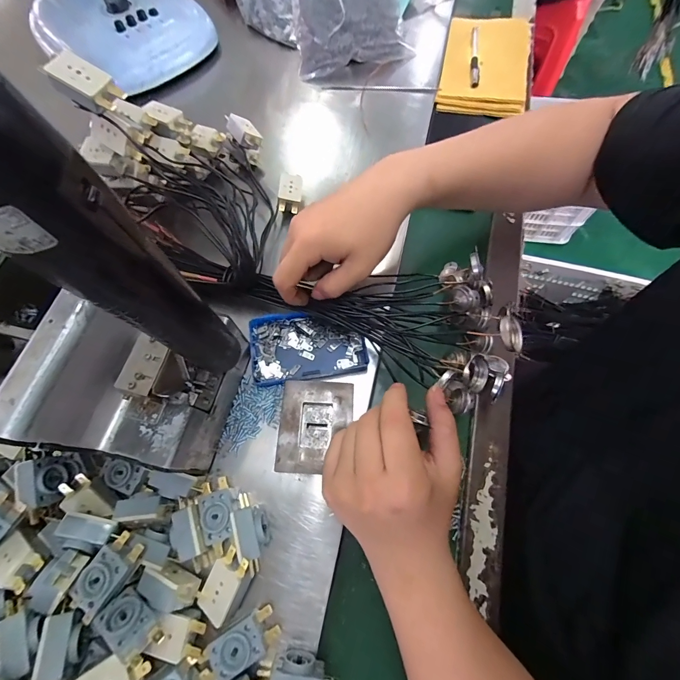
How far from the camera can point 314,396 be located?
0.30m

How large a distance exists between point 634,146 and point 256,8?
60.0cm

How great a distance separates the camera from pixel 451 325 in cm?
33.4

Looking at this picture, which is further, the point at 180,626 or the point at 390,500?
the point at 180,626

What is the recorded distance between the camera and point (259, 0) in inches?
20.91

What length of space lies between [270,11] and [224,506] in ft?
2.37

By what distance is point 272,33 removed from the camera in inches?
21.47

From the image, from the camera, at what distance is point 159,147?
13.59 inches

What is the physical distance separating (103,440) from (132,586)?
114 mm

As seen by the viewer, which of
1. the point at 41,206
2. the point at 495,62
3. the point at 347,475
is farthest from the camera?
the point at 495,62

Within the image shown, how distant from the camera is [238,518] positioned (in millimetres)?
265

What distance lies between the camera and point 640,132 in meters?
0.27

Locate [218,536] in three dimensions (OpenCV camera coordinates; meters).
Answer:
(-0.098, 0.159, 0.271)

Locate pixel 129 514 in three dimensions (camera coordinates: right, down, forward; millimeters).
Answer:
(-170, 141, 270)

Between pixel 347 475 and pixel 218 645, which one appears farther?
pixel 218 645

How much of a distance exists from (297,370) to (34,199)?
0.25 meters

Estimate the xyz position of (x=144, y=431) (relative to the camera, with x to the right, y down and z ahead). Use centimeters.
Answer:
(-14.1, 6.6, 24.1)

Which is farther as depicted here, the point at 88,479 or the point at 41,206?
the point at 88,479

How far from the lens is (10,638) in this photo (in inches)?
8.89

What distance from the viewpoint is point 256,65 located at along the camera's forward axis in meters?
0.65

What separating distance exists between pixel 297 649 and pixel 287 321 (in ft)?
0.90

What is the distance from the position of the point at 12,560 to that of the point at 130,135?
342 millimetres

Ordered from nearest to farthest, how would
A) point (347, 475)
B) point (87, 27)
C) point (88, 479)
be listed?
point (347, 475)
point (88, 479)
point (87, 27)
